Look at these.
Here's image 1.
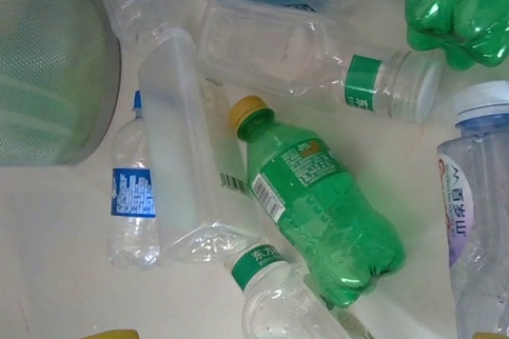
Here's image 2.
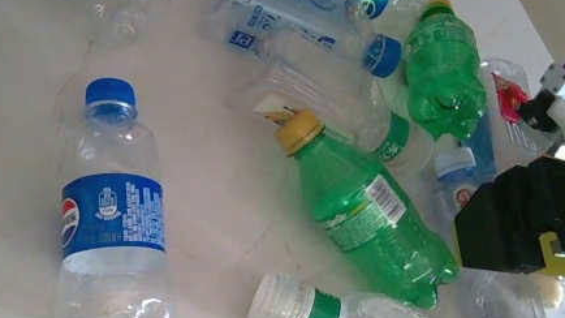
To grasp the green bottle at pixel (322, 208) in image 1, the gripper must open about 56 mm.
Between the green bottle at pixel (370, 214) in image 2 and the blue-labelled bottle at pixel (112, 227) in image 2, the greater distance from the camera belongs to the green bottle.
